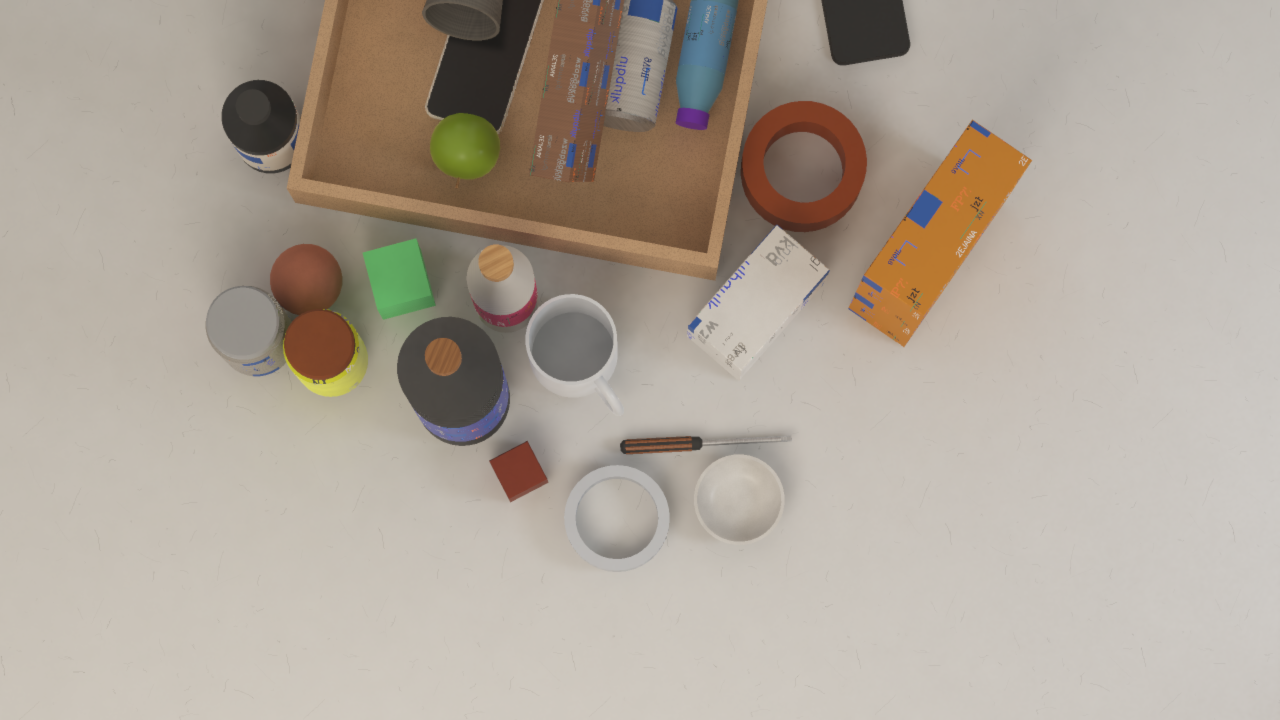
A straight line from the bowl seen at (x=739, y=499) to the mug seen at (x=574, y=348) would be 21 cm long.
The segment joining the bottle seen at (x=262, y=125) and point (x=474, y=174) has a length of 21 cm.
The block seen at (x=399, y=279) lies at a distance from point (x=198, y=374) of about 22 cm.
From the viewpoint of this photo, the bowl seen at (x=739, y=499) is 293 cm away.
Going straight from point (x=1248, y=466) to point (x=658, y=103) covers 64 cm.
